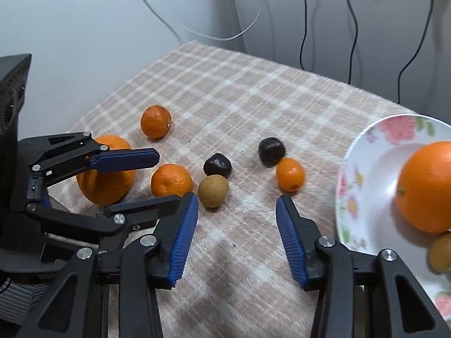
**If the image were mistakenly rotated 180 degrees, which side of centre would the big orange near <103, 189> land on, left or right?
1: left
2: right**
2

**If someone meant to list the smaller mandarin near <291, 175> and the small brown fruit near <212, 189> from left to right but mistakenly went right to left, which would they name first, the small brown fruit near <212, 189> or the smaller mandarin near <291, 175>?
1: the small brown fruit
2: the smaller mandarin**
2

**Which word wrongly describes where the smaller mandarin near <291, 175> is relative to the big orange near <103, 189>, left or right?
1: right
2: left**
2

**If this photo were flipped top-to-bottom, on which side would the flowered plate near <370, 224> appear, left or right?
1: left
2: right**
2

